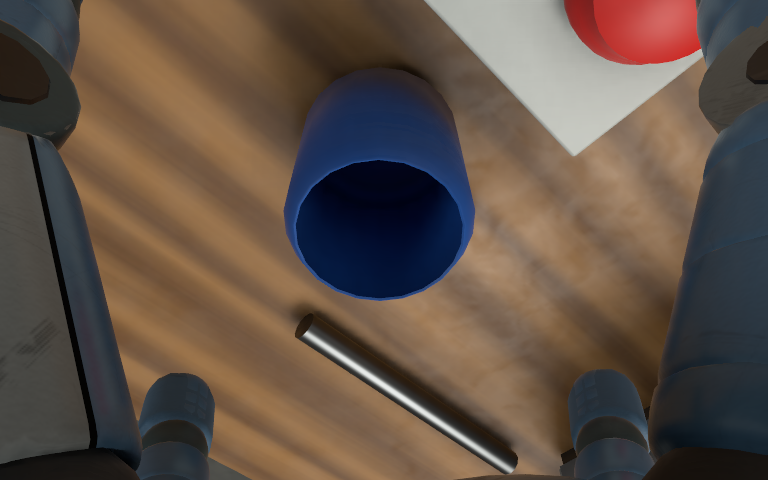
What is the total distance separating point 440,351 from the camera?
447 mm

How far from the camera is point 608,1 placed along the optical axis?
0.223 m

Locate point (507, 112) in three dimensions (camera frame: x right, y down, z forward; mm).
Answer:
(69, -71, 341)

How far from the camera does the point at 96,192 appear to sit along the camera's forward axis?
37.0cm

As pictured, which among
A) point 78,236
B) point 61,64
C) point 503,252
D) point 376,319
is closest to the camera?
point 78,236

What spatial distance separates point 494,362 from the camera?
1.489 feet

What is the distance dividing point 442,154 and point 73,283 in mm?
207

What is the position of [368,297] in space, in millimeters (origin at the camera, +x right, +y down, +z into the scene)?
(-7, 27, 287)

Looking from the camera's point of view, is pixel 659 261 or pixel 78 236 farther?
pixel 659 261

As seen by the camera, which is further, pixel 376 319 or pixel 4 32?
pixel 376 319

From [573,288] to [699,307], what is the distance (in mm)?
368

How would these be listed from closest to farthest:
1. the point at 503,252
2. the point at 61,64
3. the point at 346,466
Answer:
the point at 61,64
the point at 503,252
the point at 346,466

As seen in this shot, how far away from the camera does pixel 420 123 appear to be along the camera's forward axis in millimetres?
270

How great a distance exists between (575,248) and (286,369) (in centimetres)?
22.6

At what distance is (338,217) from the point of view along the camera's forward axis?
1.117 ft

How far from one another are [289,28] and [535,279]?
22.3cm

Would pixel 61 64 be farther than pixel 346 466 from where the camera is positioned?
No

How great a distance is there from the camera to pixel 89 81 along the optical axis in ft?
1.085

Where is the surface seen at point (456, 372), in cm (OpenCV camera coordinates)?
(5.4, 10.0, 46.0)

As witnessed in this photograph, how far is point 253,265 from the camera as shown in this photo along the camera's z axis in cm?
40.2

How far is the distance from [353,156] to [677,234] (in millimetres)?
245

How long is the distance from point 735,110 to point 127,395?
75 millimetres

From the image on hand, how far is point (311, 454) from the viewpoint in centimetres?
51.7
